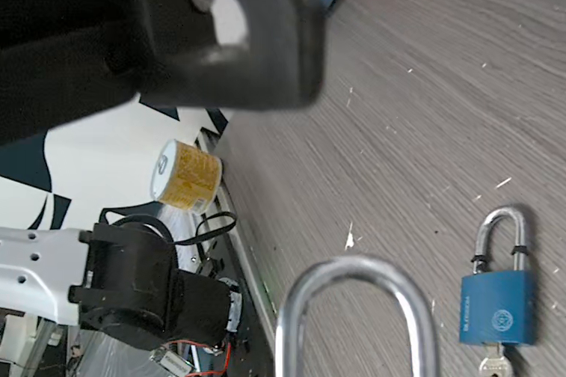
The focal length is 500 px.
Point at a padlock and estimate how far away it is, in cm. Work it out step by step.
Location: (497, 294)
Endpoints: (496, 209), (496, 343)
Span in pixels = 343 − 209 = 134 px
Actual span ≈ 7.3 cm
Distance = focal length × actual span ÷ span in pixels = 500 × 7.3 ÷ 134 = 27.2 cm
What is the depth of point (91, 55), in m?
0.12
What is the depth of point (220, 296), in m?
0.47
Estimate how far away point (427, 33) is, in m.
0.37
